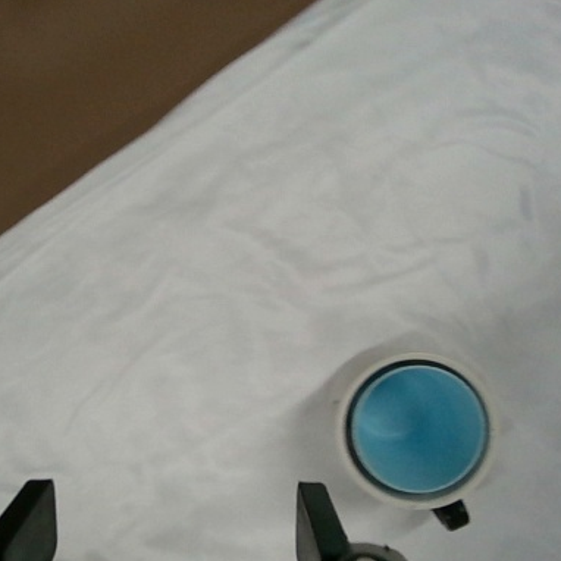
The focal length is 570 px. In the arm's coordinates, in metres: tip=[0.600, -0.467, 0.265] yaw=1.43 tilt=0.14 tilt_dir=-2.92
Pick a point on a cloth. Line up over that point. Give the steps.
Cloth: pixel (438, 160)
Going straight down, the gripper lands at: (215, 411)
Gap right in the image ≈ 0.170 m
Gap up in the image ≈ 0.184 m
Image right, in the arm's axes = (cos(yaw), sin(yaw)) = (cos(1.43), sin(1.43)) = (0.140, 0.990)
Image up, in the arm's axes = (-sin(yaw), cos(yaw)) = (-0.990, 0.140)
Move = gap right * image right + gap up * image up = 0.170 * (0.140, 0.990) + 0.184 * (-0.990, 0.140) = (-0.158, 0.194) m
Goal = tip + move = (0.600, -0.467) + (-0.158, 0.194) = (0.442, -0.273) m
Length of the move = sqrt((-0.158)^2 + 0.194^2) = 0.250 m
Lined up to begin with (within 0.02 m)? 0.250 >= 0.02, so no
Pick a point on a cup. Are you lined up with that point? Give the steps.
Cup: pixel (406, 470)
Going straight down, the gripper lands at: (215, 411)
Gap right in the image ≈ 0.121 m
Gap up in the image ≈ -0.030 m
Image right, in the arm's axes = (cos(yaw), sin(yaw)) = (cos(1.43), sin(1.43)) = (0.140, 0.990)
Image up, in the arm's axes = (-sin(yaw), cos(yaw)) = (-0.990, 0.140)
Move = gap right * image right + gap up * image up = 0.121 * (0.140, 0.990) + (-0.030) * (-0.990, 0.140) = (0.047, 0.116) m
Goal = tip + move = (0.600, -0.467) + (0.047, 0.116) = (0.647, -0.351) m
Length of the move = sqrt(0.047^2 + 0.116^2) = 0.125 m
Lined up (within 0.02 m)? 0.125 >= 0.02, so no
